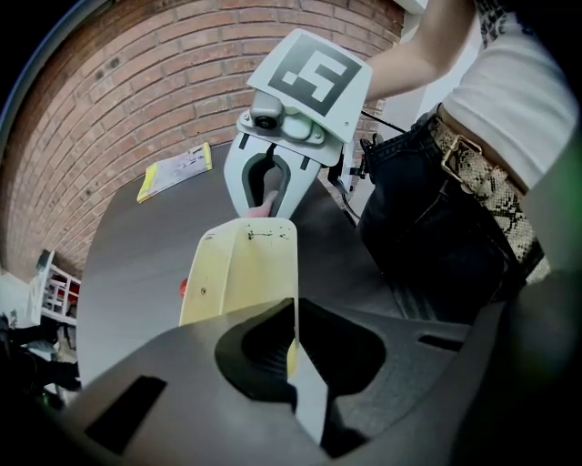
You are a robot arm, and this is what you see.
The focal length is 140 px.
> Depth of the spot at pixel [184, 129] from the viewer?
Roughly 13.6 in.
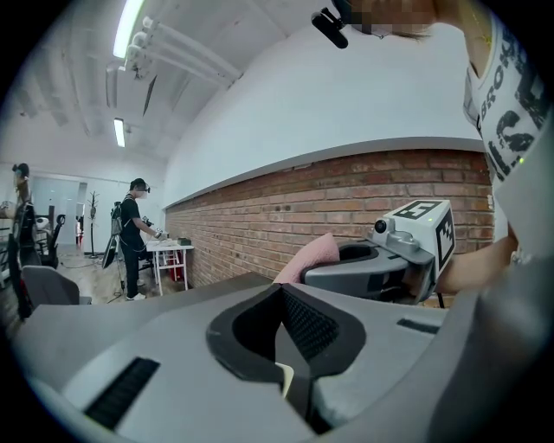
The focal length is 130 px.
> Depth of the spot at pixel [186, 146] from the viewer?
Roughly 75.2 in.
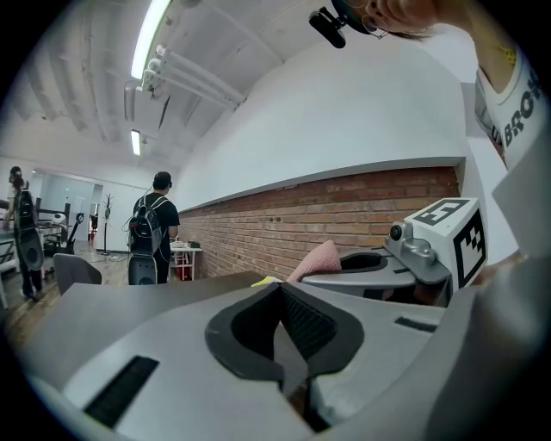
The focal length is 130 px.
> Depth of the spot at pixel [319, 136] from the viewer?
Roughly 25.6 in.
